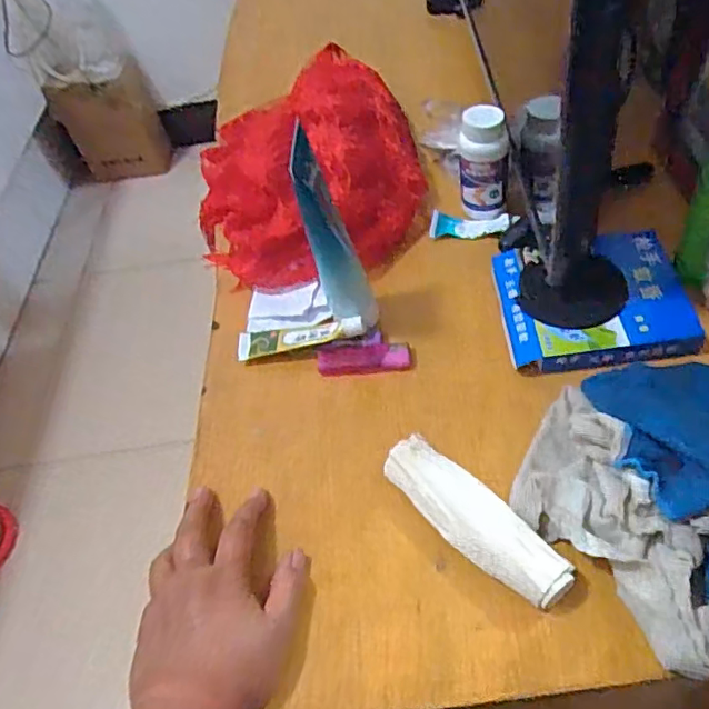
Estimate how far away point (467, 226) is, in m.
0.65
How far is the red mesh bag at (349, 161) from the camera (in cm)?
70.7
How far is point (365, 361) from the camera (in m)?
0.56
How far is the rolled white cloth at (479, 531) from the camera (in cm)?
45.4
